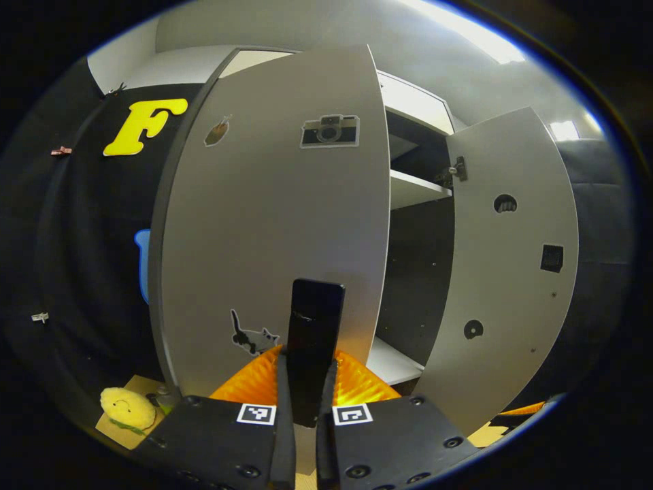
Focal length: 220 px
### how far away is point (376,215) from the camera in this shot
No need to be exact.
approx. 153 mm

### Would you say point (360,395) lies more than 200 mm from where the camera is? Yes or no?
no

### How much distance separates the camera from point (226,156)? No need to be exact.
approx. 169 mm

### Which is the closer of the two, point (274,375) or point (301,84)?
point (274,375)

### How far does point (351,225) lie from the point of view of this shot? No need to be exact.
approx. 154 mm

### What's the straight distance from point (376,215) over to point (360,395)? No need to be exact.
approx. 129 mm

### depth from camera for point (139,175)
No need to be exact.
approx. 421 mm

